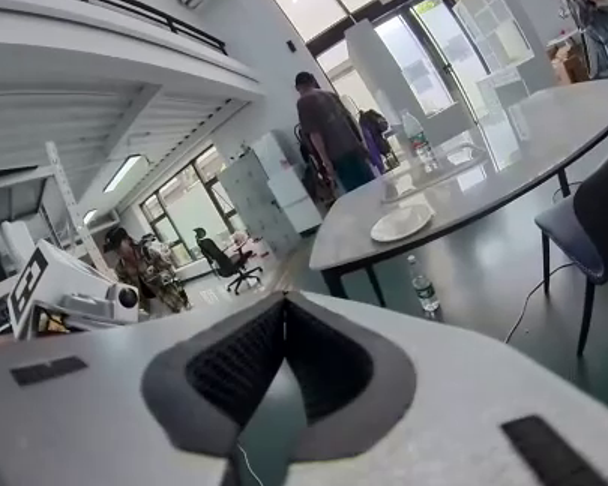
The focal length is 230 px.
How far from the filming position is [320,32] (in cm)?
271.7

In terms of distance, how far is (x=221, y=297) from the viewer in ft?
11.794

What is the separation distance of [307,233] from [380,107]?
2214 mm

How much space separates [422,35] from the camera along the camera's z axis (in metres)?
2.414

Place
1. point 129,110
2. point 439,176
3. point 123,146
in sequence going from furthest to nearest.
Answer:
1. point 123,146
2. point 129,110
3. point 439,176

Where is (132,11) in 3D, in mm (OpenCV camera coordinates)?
(-1929, -2427, 1222)

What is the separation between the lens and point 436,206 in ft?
1.684

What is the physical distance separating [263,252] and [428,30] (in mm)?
4694

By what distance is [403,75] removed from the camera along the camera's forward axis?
1637 mm

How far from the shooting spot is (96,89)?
1.302 meters

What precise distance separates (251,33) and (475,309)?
4.606 meters

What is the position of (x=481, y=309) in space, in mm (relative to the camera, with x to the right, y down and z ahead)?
(828, 359, 965)

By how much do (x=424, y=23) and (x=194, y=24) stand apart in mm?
4005

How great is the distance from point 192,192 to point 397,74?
4.631 m

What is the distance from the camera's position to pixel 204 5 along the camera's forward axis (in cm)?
252.6

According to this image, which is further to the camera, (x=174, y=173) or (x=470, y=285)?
(x=174, y=173)

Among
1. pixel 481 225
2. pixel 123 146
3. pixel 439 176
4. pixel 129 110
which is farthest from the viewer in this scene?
pixel 123 146

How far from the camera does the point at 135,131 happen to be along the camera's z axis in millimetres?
2473

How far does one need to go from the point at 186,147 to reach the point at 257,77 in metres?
2.020

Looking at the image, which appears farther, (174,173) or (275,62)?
(174,173)

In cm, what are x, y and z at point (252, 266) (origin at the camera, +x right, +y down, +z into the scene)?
(-88.2, 42.4, 399.0)

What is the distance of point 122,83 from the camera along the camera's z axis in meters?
1.454

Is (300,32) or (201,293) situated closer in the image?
(300,32)
